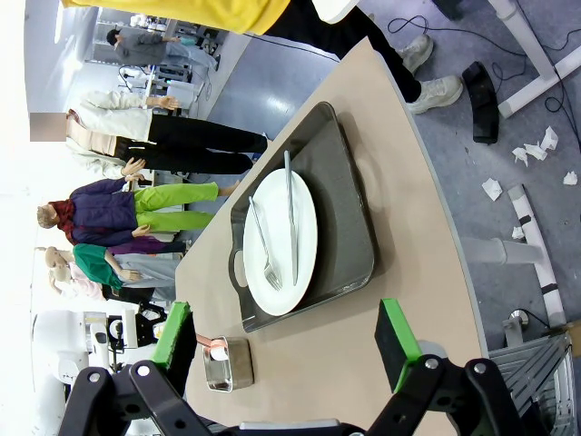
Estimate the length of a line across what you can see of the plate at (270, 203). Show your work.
True size ≈ 26.0 cm
Edges: (280, 169), (280, 315)
Apparent size = 315 - 169 = 146 px
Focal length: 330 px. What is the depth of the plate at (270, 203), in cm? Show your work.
Depth = focal length * true size / apparent size = 330 * 26.0 / 146 = 58.8 cm
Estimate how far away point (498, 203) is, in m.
1.073
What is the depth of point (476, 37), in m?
1.113
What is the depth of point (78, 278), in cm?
246.4
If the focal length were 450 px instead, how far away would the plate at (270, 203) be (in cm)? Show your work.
Depth = focal length * true size / apparent size = 450 * 26.0 / 146 = 80.1 cm
